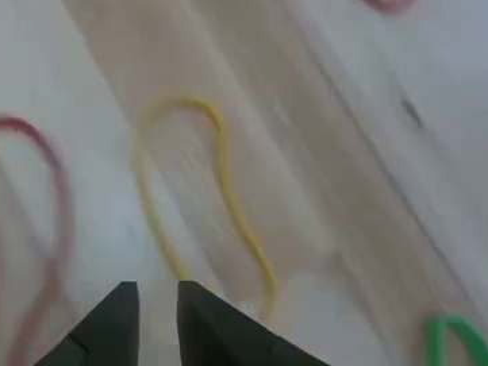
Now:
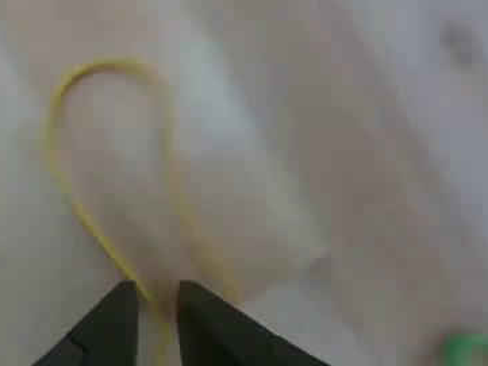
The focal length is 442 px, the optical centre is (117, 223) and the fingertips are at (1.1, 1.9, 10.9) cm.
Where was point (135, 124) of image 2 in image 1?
[202, 145]
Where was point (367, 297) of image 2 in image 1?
[369, 285]
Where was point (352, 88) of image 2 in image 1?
[347, 134]
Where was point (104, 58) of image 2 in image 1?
[180, 94]
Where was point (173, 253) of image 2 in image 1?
[227, 236]
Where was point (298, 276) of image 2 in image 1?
[318, 265]
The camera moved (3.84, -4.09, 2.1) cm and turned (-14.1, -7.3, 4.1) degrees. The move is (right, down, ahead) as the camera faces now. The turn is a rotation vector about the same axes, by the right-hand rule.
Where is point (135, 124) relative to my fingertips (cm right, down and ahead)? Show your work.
Same point in image 1: (202, 145)
Lens distortion: small
Corrected for the turn = (202, 145) rotated by (14.1, 7.3, -4.1) degrees = (261, 11)
Shift in x = 261 − 135 = 126 px
Pixels from centre = 261 − 117 = 144 px
Depth = (focal length × move right − pixels from centre × move ahead) ÷ shift = (442 × 3.84 − 144 × 2.1) ÷ 126 = (1697.28 − 302.4) ÷ 126 = 1394.88 ÷ 126 = 11.1 cm
Right of the camera = (x − centre x) × depth ÷ focal length = (135 − 117) × 11.1 ÷ 442 = 0.5 cm
Down from the camera = (y − centre y) × depth ÷ focal length = (124 − 223) × 11.1 ÷ 442 = -2.5 cm
From the fingertips = (right, down, depth) − fingertips = (0.5, -2.5, 11.1) − (1.1, 1.9, 10.9) = (-0.6, -4.4, 0.2) cm
Would closing now pinch that exact spot? no
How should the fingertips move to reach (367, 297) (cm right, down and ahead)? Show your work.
Same point in image 1: (369, 285)
Lens distortion: small
Corrected for the turn = (369, 285) rotated by (14.1, 7.3, -4.1) degrees = (450, 154)
Shift in y = 154 − 297 = -143 px
Pixels from centre = 154 − 223 = -69 px
Depth = (focal length × move down − pixels from centre × move ahead) ÷ shift = (442 × (-4.09) − (-69) × 2.1) ÷ (-143) = (-1807.78 − (-144.9)) ÷ (-143) = -1662.88 ÷ (-143) = 11.6 cm
Right of the camera = (x − centre x) × depth ÷ focal length = (367 − 117) × 11.6 ÷ 442 = 6.6 cm
Down from the camera = (y − centre y) × depth ÷ focal length = (297 − 223) × 11.6 ÷ 442 = 1.9 cm
From the fingertips = (right, down, depth) − fingertips = (6.6, 1.9, 11.6) − (1.1, 1.9, 10.9) = (5.5, 0.0, 0.7) cm
Would closing now pinch that exact spot? no
